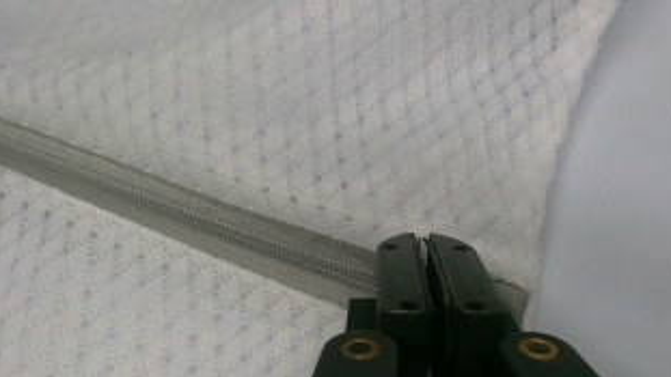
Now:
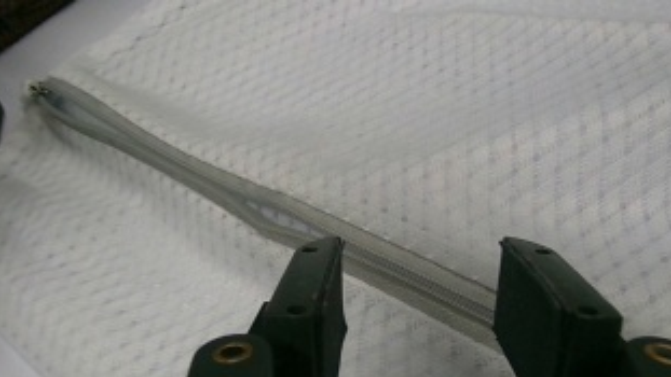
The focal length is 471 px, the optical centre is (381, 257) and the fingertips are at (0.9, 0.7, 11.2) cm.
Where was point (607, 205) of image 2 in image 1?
[365, 100]
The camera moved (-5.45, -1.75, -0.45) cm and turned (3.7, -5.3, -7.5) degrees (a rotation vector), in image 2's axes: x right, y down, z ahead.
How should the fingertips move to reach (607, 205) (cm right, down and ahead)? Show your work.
Same point in image 1: (365, 100)
Lens distortion: small
Without the rotation = (365, 100) rotated by (-3.7, 5.3, 7.5) degrees = (427, 135)
Parallax in x = 427 − 607 = -180 px
Pixels from centre = 427 − 381 = 46 px
Depth = (focal length × move right − pixels from centre × move ahead) / parallax = (471 × (-5.45) − 46 × (-0.45)) / (-180) = (-2566.95 − (-20.7)) / (-180) = -2546.25 / (-180) = 14.1 cm
Right of the camera = (x − centre x) × depth / focal length = (607 − 381) × 14.1 / 471 = 6.8 cm
Down from the camera = (y − centre y) × depth / focal length = (205 − 257) × 14.1 / 471 = -1.6 cm
From the fingertips = (right, down, depth) − fingertips = (6.8, -1.6, 14.1) − (0.9, 0.7, 11.2) = (5.9, -2.3, 2.9) cm
Is that point where the fingertips would close? no
